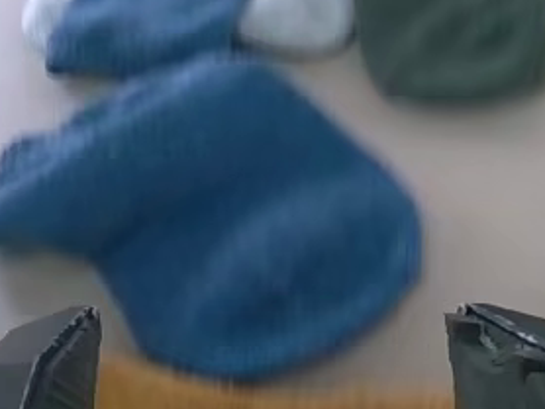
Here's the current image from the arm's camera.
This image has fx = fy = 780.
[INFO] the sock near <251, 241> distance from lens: 19.8cm
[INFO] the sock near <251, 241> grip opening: 8.5cm
